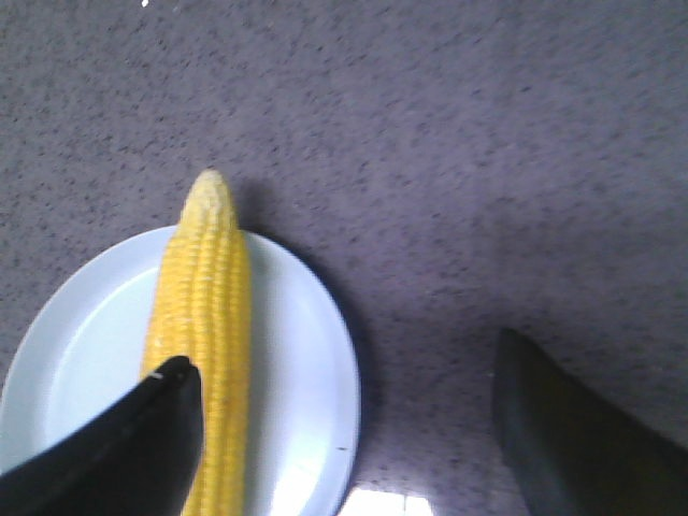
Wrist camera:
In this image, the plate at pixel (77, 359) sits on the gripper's left.
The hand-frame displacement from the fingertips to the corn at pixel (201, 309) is 2.5 inches to the left, 1.3 inches down and 4.1 inches forward.
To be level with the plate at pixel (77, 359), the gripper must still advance 5.6 inches.
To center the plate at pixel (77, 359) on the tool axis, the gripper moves 5.6 inches to the left and 3.3 inches down.
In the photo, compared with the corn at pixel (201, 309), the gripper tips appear lower.
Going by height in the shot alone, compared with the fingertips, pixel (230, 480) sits lower.
